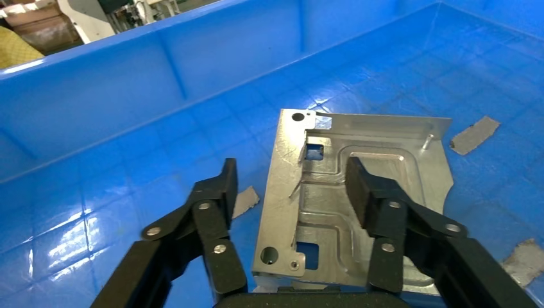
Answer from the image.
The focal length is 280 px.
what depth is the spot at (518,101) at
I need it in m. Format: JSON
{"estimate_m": 0.294}
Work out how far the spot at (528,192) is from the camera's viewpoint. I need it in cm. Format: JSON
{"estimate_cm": 22.5}
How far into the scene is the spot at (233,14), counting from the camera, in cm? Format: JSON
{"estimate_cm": 29.5}
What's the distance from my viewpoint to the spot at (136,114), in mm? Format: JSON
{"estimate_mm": 312}
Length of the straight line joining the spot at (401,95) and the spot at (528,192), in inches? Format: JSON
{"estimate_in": 5.8}
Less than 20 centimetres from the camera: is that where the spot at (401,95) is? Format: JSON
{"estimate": false}
